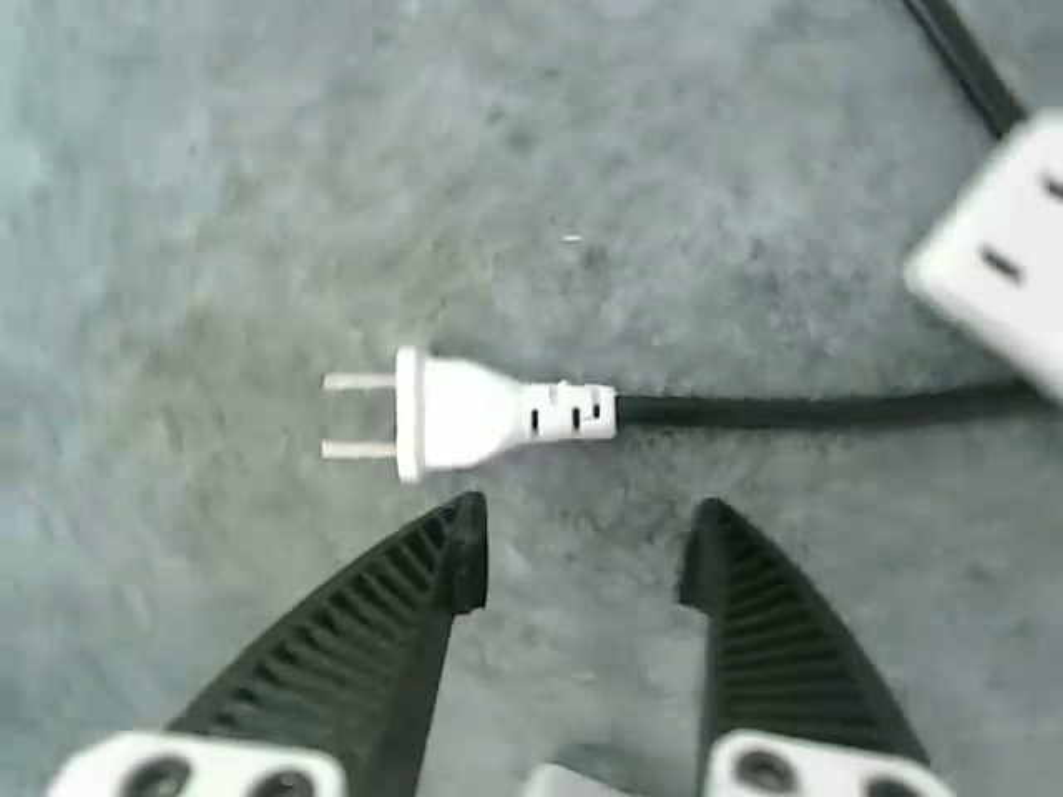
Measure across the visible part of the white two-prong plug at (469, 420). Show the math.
Physical span: about 1.9 cm
Endpoints: (469, 361), (469, 467)
Span in pixels = 467 - 361 = 106 px
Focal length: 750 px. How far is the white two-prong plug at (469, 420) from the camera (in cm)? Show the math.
Distance = focal length * physical span / span in pixels = 750 * 1.9 / 106 = 13.4 cm
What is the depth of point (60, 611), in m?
0.157
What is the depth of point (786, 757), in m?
0.076
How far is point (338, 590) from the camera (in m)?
0.099
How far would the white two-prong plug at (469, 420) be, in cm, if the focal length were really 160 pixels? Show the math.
Distance = focal length * physical span / span in pixels = 160 * 1.9 / 106 = 2.9 cm
